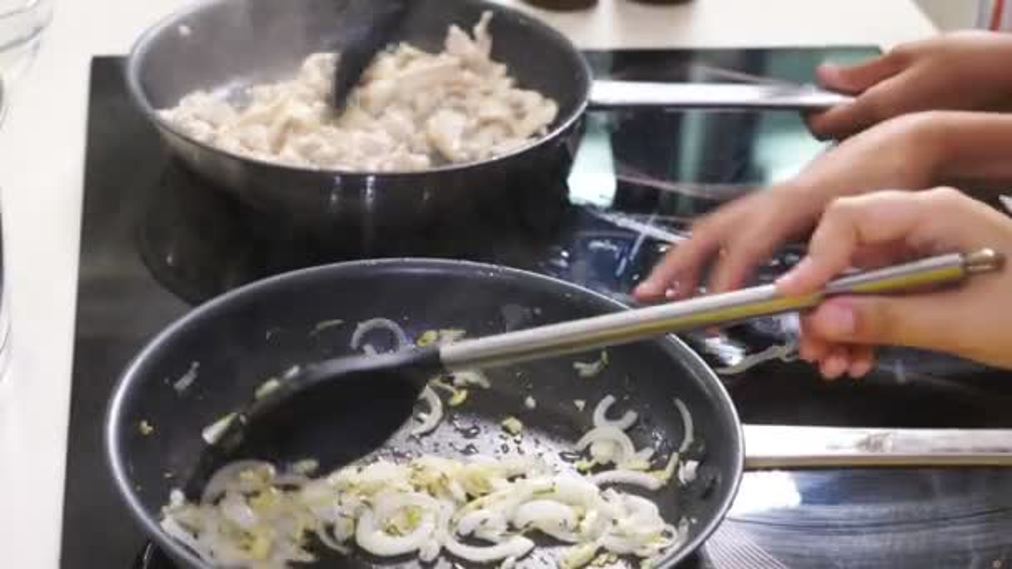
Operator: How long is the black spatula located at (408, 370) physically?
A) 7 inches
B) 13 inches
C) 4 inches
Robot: B
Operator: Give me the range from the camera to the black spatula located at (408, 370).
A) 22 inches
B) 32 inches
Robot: B
